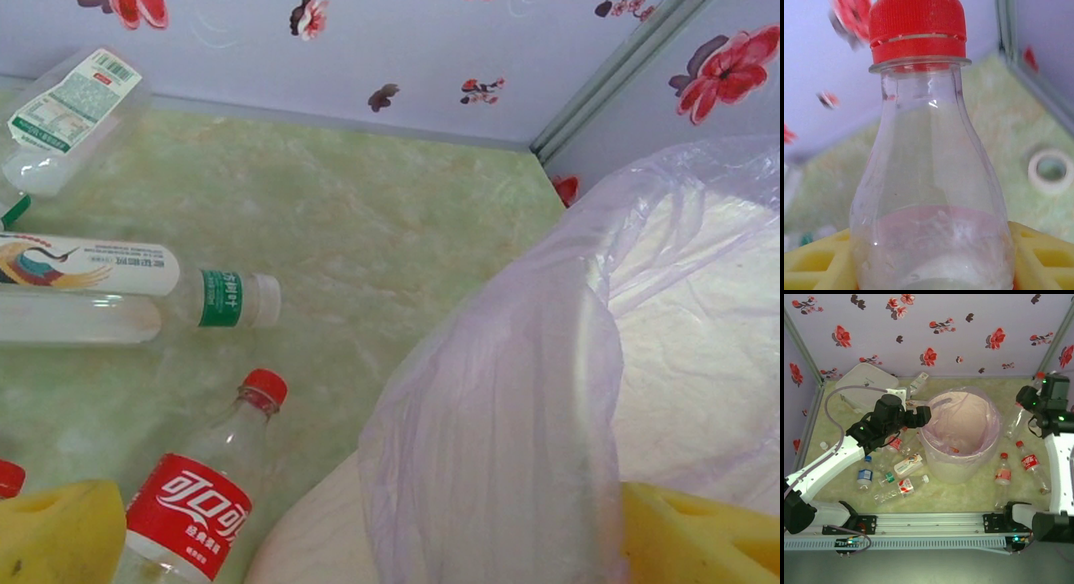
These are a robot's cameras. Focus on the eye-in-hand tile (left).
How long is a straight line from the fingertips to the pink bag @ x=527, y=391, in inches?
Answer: About 1.4in.
